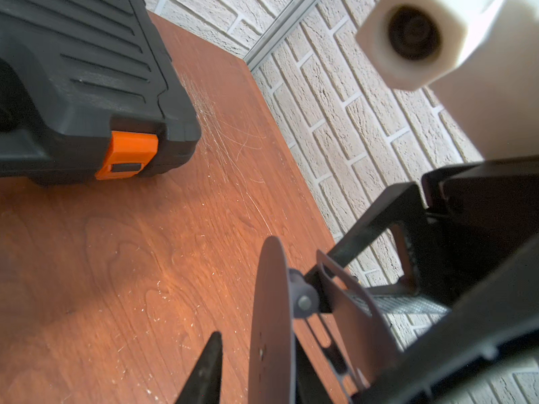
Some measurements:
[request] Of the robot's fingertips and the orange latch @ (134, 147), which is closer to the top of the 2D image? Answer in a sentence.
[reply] The orange latch @ (134, 147) is nearer the top of the 2D image than the robot's fingertips.
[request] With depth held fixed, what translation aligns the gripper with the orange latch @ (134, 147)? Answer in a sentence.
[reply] To center the orange latch @ (134, 147) on the tool axis, the gripper moves 9.0 cm to the left and 4.9 cm up.
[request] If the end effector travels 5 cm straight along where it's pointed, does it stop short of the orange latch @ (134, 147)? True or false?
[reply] true
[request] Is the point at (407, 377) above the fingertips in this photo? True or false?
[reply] False.
